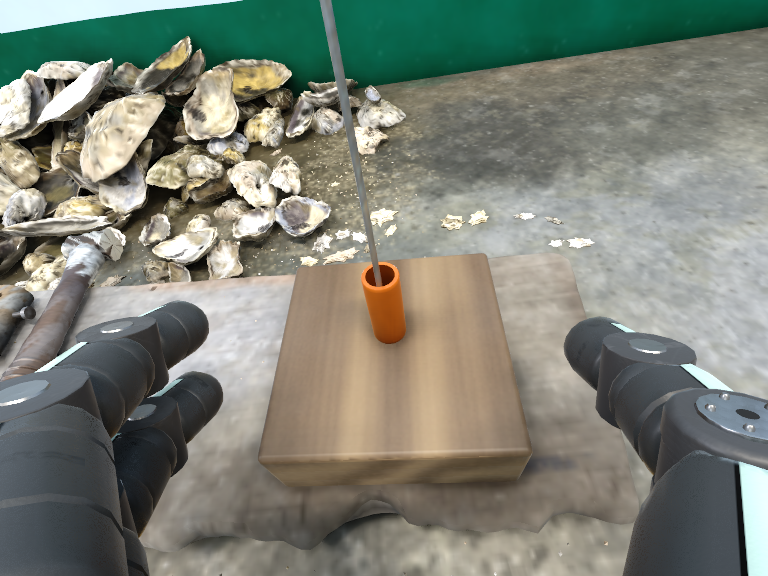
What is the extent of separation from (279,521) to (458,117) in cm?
46.2

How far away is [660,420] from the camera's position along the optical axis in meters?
0.091

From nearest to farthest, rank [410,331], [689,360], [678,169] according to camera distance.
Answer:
[689,360]
[410,331]
[678,169]

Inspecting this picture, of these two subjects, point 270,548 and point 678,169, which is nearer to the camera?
point 270,548

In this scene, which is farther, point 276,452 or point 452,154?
point 452,154

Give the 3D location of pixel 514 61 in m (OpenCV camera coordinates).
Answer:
(0.188, -0.327, 0.558)

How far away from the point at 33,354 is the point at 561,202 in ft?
1.353

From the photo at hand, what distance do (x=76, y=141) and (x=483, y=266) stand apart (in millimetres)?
494

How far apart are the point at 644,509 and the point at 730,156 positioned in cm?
44.6

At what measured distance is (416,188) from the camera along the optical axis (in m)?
0.395

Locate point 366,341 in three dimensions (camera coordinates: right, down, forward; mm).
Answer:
(-8, 26, 186)

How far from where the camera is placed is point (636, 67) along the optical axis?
1.682 feet

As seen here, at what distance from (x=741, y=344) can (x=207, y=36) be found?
645mm

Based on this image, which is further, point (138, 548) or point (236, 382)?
point (236, 382)

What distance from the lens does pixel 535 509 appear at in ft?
0.553

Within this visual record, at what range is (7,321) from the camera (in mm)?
262

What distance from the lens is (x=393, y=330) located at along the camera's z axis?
0.176 m

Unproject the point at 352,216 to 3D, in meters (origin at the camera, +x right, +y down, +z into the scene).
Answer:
(-0.031, -0.070, 0.378)

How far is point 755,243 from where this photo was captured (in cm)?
29.9

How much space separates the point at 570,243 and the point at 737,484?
284 mm

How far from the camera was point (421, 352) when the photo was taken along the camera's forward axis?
179 millimetres

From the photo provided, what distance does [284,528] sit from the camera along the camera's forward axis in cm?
17.6

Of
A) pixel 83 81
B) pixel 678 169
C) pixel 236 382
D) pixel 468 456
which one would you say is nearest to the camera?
pixel 468 456
